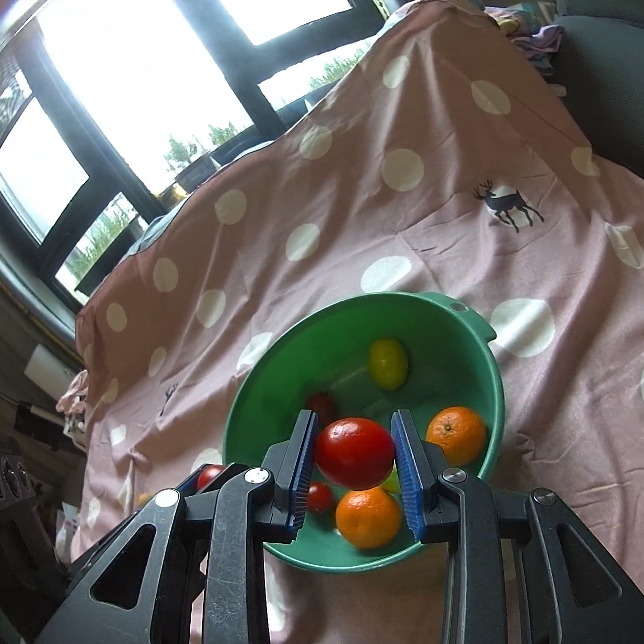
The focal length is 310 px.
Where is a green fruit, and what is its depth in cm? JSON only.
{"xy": [386, 354], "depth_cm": 25.8}
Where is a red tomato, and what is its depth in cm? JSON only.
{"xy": [355, 450], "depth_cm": 10.2}
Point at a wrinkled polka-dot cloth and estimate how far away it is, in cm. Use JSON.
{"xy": [441, 171], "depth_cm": 38.7}
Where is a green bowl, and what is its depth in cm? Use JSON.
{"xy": [322, 354], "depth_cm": 28.1}
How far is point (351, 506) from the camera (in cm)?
18.2
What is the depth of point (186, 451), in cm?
35.2
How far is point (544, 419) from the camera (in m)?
0.193
